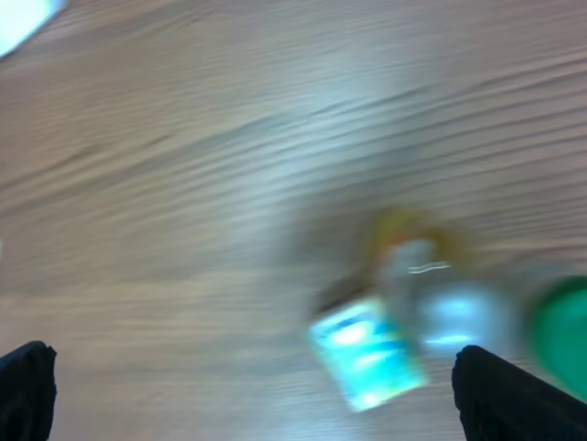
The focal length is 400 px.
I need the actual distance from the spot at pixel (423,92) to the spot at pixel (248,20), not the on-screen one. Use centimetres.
14 centimetres.

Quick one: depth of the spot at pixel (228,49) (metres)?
0.30 metres.

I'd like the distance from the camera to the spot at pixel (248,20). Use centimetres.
30 centimetres.

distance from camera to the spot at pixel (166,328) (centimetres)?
33 centimetres.

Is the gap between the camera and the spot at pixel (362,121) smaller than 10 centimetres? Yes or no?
No.

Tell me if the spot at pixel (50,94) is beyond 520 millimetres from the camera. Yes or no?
No.

